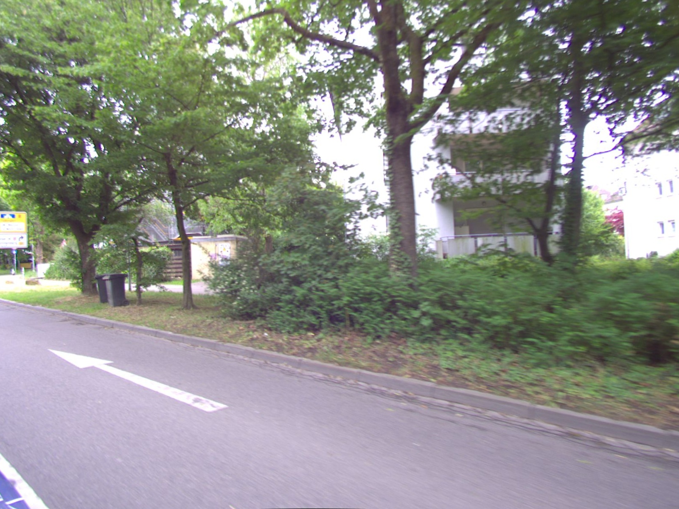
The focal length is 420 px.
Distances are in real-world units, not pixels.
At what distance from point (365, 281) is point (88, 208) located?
1290 centimetres

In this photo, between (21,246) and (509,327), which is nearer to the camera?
(509,327)

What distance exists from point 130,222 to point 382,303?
11.9 meters

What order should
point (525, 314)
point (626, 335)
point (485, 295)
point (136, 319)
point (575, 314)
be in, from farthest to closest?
1. point (136, 319)
2. point (485, 295)
3. point (525, 314)
4. point (575, 314)
5. point (626, 335)

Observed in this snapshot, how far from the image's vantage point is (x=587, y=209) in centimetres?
630

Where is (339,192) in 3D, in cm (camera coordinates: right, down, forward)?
(-1, -126, 887)

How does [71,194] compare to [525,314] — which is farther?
[71,194]

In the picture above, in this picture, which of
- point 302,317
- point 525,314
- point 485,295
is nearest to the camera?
point 525,314

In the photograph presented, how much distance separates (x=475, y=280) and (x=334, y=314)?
218 cm

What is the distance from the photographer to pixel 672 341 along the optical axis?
4550 mm

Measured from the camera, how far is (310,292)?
7.12 metres

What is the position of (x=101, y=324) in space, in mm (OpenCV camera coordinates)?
(-5918, 1685, 10218)

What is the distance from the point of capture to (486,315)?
5338 millimetres

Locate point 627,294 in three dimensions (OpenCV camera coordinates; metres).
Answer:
(3.00, 0.40, 4.59)

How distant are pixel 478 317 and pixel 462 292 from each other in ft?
1.37

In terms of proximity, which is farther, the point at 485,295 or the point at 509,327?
the point at 485,295

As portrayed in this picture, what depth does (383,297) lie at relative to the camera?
625 centimetres

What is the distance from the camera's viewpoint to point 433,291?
6.04m

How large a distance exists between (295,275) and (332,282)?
0.84m

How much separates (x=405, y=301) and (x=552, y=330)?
1902 mm

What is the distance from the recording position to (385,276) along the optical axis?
6.57 m

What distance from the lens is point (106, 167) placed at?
10403 millimetres

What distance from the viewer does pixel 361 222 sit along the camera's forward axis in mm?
7911
